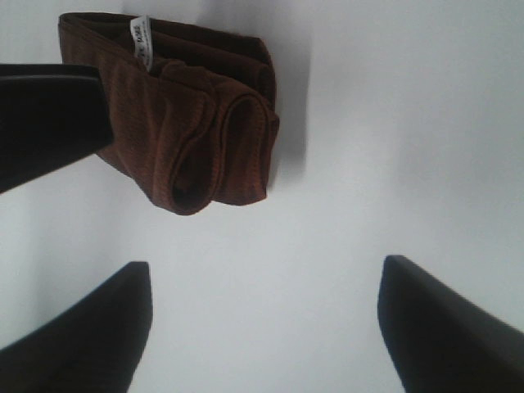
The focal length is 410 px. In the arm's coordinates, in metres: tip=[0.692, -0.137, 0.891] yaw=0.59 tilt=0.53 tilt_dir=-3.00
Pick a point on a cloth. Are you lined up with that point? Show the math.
Cloth: pixel (195, 120)
Spot straight below the gripper: (368, 204)
Error right in the image: about -0.074 m
Error up in the image: about 0.050 m
Image right, in the arm's axes = (cos(yaw), sin(yaw)) = (cos(0.59), sin(0.59)) = (0.831, 0.556)
Image up, in the arm's axes = (-sin(yaw), cos(yaw)) = (-0.556, 0.831)
Move = error right * image right + error up * image up = -0.074 * (0.831, 0.556) + 0.050 * (-0.556, 0.831) = (-0.089, 0.000) m
New position = tip + move = (0.692, -0.137) + (-0.089, 0.000) = (0.603, -0.137) m
Distance to move = sqrt((-0.089)^2 + 0.000^2) = 0.089 m
Lined up (within 0.02 m)? 0.089 >= 0.02, so no
